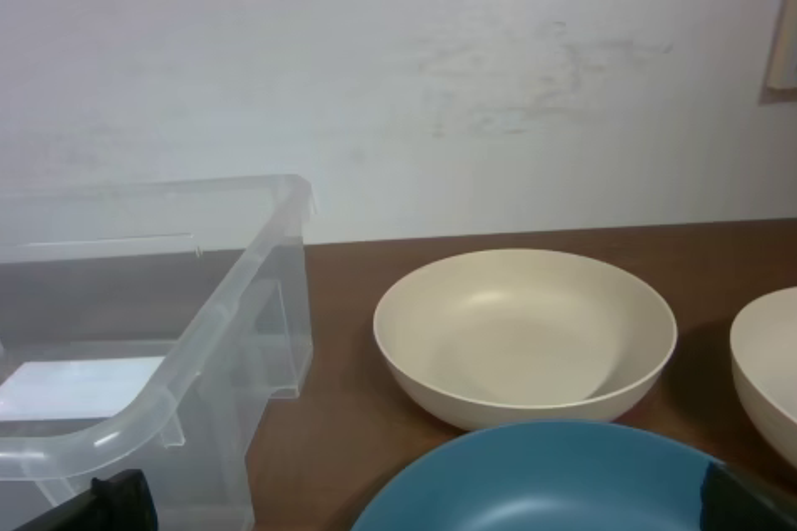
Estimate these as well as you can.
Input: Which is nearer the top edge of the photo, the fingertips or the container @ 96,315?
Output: The container @ 96,315.
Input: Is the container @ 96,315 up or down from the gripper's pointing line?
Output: down
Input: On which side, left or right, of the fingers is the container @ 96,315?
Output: left
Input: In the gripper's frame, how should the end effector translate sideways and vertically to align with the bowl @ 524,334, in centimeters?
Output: right: 8.6 / down: 13.3
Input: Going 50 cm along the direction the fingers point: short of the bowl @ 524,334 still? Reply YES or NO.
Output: NO.
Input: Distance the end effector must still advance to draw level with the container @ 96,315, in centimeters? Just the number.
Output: 32.9
